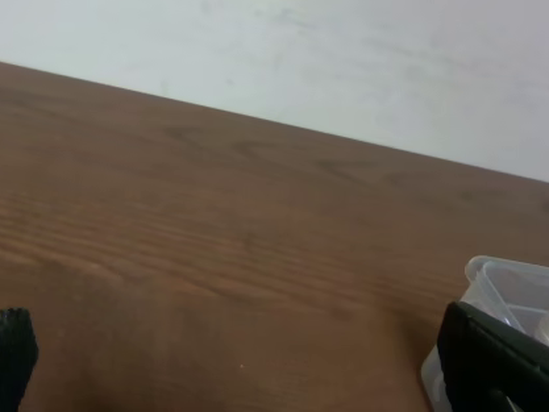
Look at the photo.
Q: How much approach distance remains between the fingertips and the container at pixel x=518, y=288? No need to be exact. Say it as you would aloud.
A: Fifteen centimetres.
Q: My fingers vs the container at pixel x=518, y=288: how far apart, left to right? No need to be exact. Say it as you would aloud.
A: Right: nineteen centimetres.
